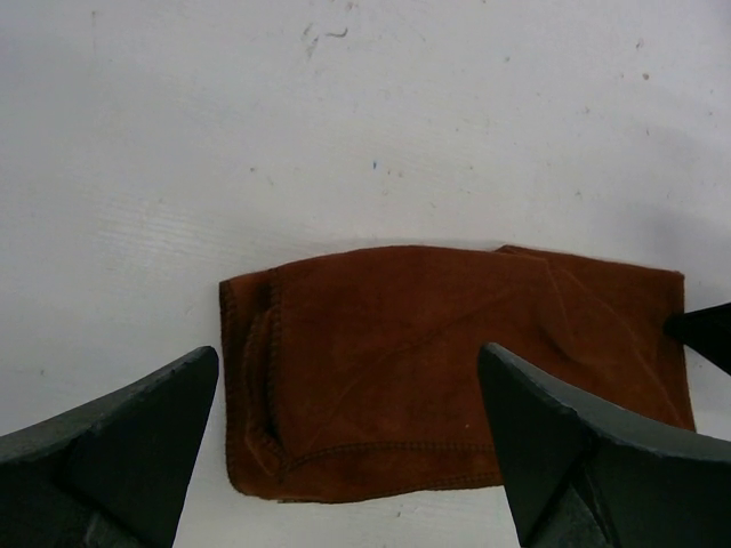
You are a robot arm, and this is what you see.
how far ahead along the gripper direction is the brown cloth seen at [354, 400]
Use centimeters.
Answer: 4.1
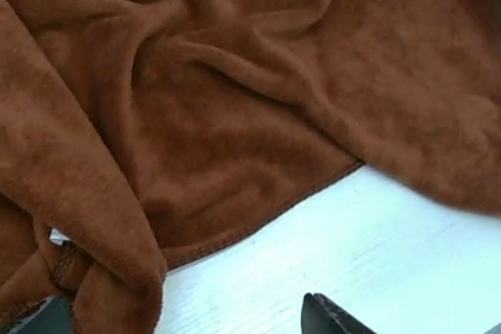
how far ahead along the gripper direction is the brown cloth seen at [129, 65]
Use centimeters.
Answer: 14.2
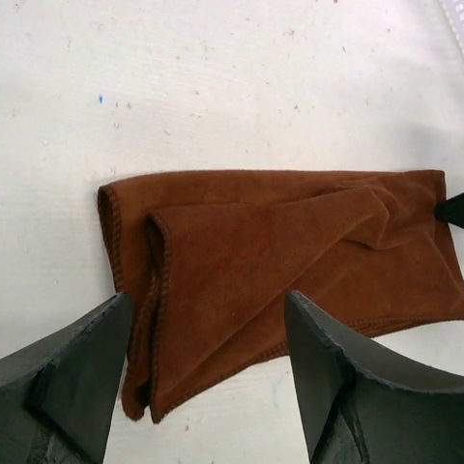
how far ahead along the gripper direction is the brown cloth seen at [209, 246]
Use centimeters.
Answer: 7.5
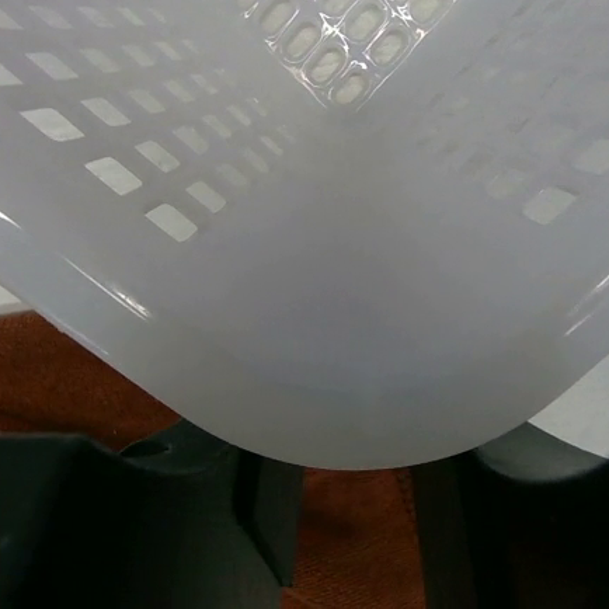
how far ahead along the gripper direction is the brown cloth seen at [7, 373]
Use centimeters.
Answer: 0.5
